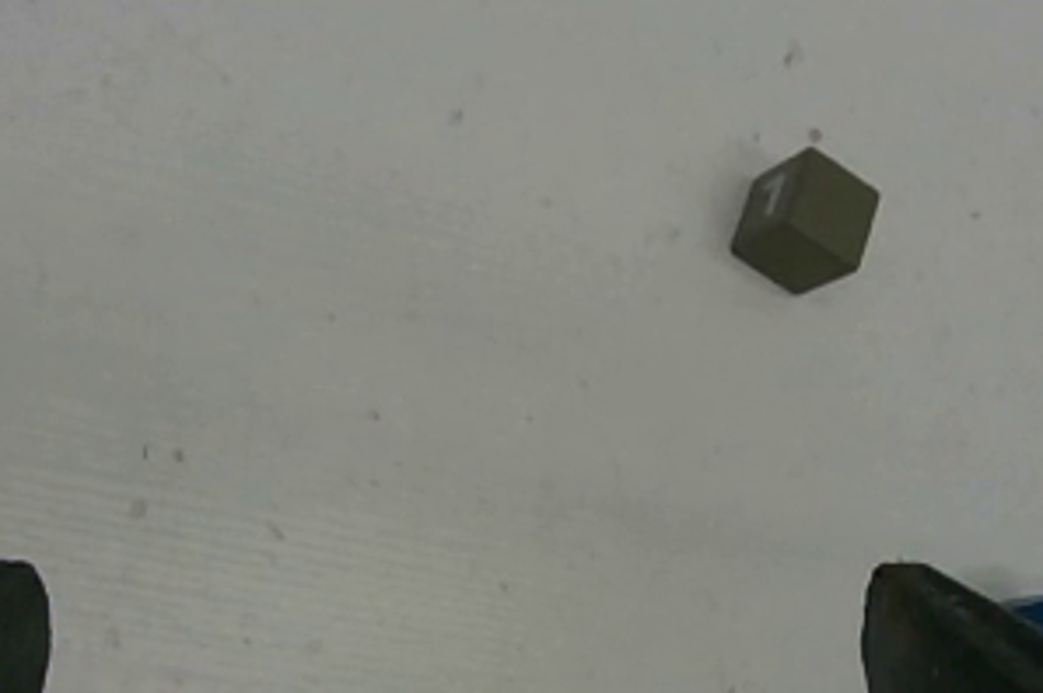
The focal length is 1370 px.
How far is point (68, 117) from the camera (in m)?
0.337
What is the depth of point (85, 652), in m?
0.316
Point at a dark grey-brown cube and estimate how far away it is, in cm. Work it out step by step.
Location: (810, 215)
Edges: (774, 277), (841, 166)
Size in the image = sqrt((841 - 774)^2 + (277 - 166)^2) = 130 px
True size ≈ 3.9 cm
Depth = focal length * true size / size in the image = 1370 * 3.9 / 130 = 41.1 cm
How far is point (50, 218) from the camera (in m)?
0.330
